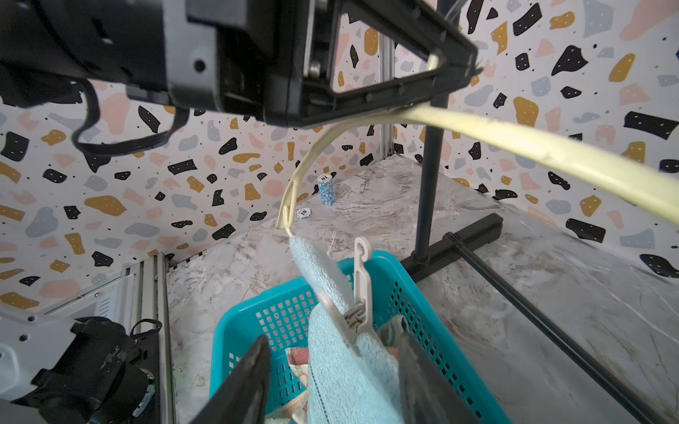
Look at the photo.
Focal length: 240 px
I need to move sideways to line up with the teal basket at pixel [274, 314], and the move is nine centimetres left.
The depth of the teal basket is thirty-four centimetres.
